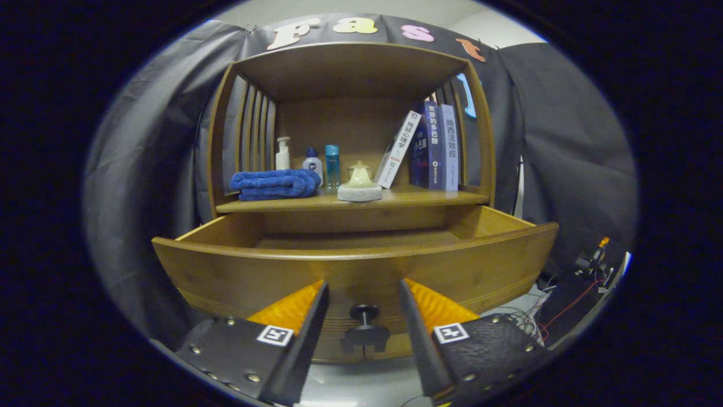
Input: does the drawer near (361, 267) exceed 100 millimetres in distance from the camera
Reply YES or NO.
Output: YES
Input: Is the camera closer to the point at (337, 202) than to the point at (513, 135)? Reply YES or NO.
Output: YES
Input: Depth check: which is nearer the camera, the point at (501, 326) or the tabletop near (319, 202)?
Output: the point at (501, 326)
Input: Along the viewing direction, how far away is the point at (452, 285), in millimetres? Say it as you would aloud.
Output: one hundred fifty-two millimetres
